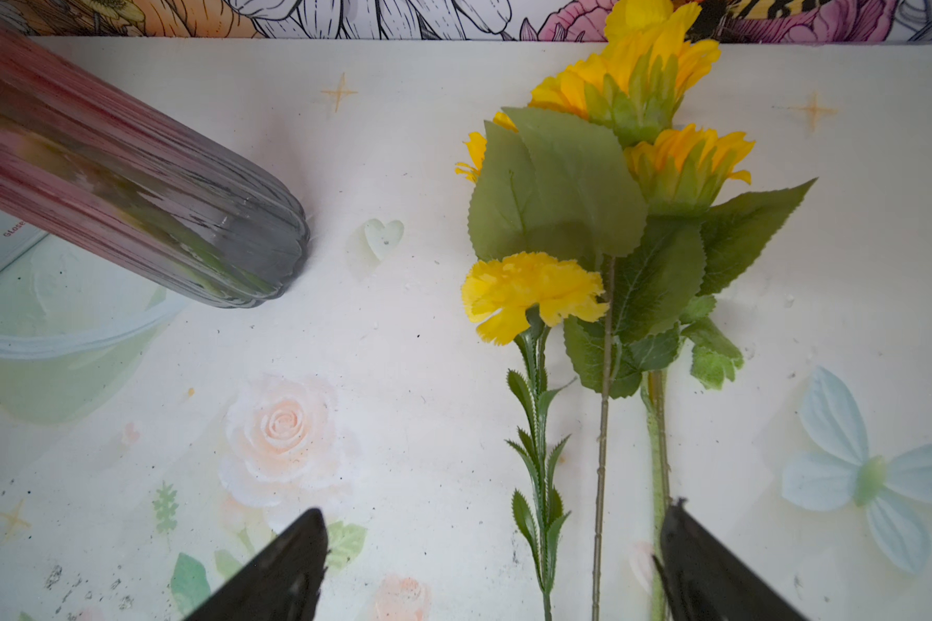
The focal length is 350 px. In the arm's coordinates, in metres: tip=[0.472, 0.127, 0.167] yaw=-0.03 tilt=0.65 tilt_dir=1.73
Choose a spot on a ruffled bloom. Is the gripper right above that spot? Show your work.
Ruffled bloom: at (506, 287)
Going straight down, the gripper lands at: (520, 448)
Offset right in the picture ≈ -0.004 m
Offset up in the picture ≈ 0.080 m
Picture right, in the arm's axes = (cos(yaw), sin(yaw)) = (cos(-0.03), sin(-0.03)) = (1.000, -0.030)
Picture up, in the arm's axes = (-sin(yaw), cos(yaw)) = (0.030, 1.000)
Move = offset right × picture right + offset up × picture up = -0.004 × (1.000, -0.030) + 0.080 × (0.030, 1.000) = (-0.002, 0.080) m
New position = tip + move = (0.472, 0.127) + (-0.002, 0.080) = (0.470, 0.207) m
Length of the move = √((-0.002)² + 0.080²) = 0.080 m
Lined up (within 0.02 m)? 0.080 ≥ 0.02, so no
